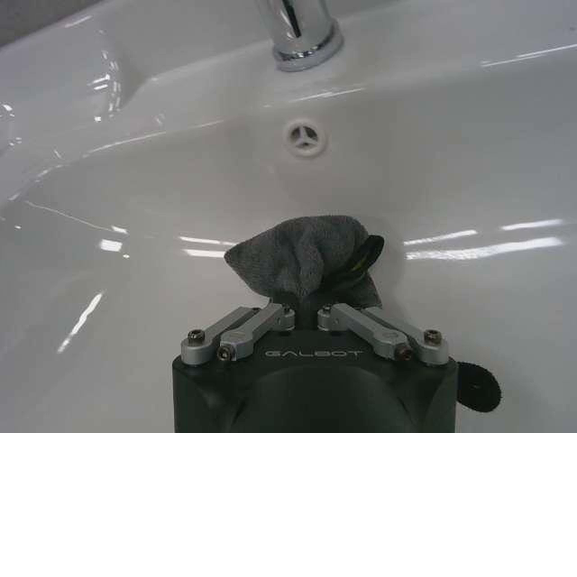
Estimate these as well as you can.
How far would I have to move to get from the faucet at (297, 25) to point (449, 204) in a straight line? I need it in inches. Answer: 5.8
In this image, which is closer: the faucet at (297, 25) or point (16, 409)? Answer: faucet at (297, 25)
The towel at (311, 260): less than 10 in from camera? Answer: yes
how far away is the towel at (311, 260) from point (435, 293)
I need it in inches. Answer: 3.8
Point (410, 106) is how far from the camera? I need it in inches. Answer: 7.8
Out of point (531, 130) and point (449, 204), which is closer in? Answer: point (531, 130)
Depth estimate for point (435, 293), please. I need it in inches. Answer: 9.1
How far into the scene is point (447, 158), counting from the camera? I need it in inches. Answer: 8.1
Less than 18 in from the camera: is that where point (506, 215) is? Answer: yes
